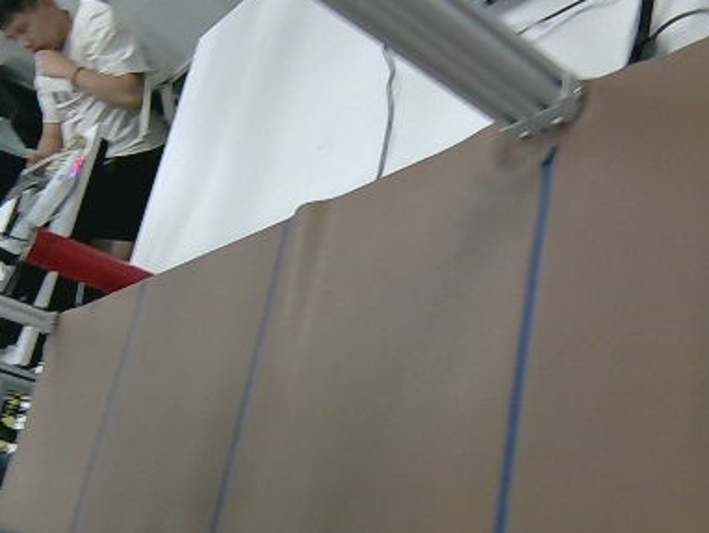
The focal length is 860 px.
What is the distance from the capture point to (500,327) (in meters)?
0.648

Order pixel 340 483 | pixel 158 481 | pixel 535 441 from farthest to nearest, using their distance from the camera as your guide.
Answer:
pixel 158 481 > pixel 340 483 > pixel 535 441

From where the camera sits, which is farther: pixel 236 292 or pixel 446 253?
pixel 236 292

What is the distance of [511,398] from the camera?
610 millimetres

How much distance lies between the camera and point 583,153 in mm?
648

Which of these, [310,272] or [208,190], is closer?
[310,272]

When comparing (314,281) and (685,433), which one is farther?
(314,281)

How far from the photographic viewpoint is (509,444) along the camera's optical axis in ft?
1.946

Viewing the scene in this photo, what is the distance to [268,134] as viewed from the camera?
1418 mm

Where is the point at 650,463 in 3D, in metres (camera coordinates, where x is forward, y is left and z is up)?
(0.499, -0.175, -0.116)

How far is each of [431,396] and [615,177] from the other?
21.8 centimetres

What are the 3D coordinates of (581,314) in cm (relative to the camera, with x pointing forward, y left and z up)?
(58.6, -15.6, -3.3)

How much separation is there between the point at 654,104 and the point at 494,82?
0.114 m

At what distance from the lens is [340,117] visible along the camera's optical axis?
1.232 metres

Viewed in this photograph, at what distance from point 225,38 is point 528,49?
4.058ft

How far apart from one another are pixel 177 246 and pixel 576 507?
1138 mm

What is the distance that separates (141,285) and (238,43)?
23.73 inches

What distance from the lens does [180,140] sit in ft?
5.756

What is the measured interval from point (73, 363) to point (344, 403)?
82.0cm

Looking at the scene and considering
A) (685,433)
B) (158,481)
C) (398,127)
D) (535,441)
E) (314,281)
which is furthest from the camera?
(398,127)

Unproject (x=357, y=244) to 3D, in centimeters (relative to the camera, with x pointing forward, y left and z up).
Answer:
(86.0, -0.3, 2.2)

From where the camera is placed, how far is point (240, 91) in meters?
1.596

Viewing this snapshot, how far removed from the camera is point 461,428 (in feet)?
2.095
